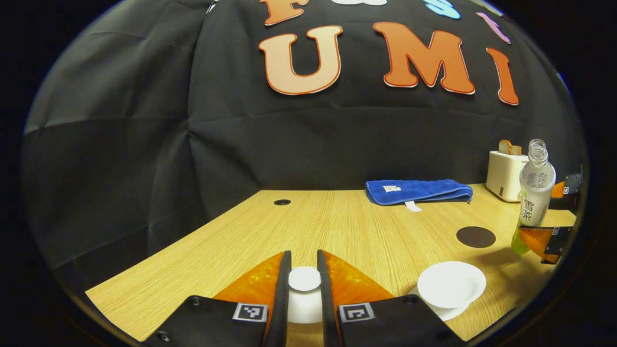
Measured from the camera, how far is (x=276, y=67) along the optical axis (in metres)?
0.560

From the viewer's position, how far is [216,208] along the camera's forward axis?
2.492 ft

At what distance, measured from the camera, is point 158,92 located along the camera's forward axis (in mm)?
444

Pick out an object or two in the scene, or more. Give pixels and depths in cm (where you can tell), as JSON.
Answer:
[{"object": "black cloth wall", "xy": [159, 134], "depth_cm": 49.1}, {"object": "cream toaster", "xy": [503, 175]}, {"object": "blue folded towel", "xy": [418, 191], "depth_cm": 50.9}, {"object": "pale wood-grain worktop", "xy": [337, 223], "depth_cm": 42.0}]

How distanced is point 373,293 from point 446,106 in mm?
667

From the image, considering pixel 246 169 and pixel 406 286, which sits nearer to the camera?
pixel 406 286

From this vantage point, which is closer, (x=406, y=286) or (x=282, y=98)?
(x=406, y=286)

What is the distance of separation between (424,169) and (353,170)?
10.07 inches

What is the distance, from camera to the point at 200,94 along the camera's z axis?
0.605 m

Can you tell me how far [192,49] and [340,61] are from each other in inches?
24.67

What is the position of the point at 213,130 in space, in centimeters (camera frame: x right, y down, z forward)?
(-36.7, -18.7, 64.7)

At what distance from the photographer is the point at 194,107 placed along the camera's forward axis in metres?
0.619

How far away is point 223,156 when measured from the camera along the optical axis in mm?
683

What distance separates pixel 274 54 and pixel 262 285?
72.4cm

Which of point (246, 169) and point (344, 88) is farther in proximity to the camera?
point (246, 169)

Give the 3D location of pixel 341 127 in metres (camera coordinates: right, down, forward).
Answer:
(0.108, -0.170, 0.594)

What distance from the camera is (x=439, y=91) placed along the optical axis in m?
0.463

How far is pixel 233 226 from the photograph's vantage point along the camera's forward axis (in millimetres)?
403
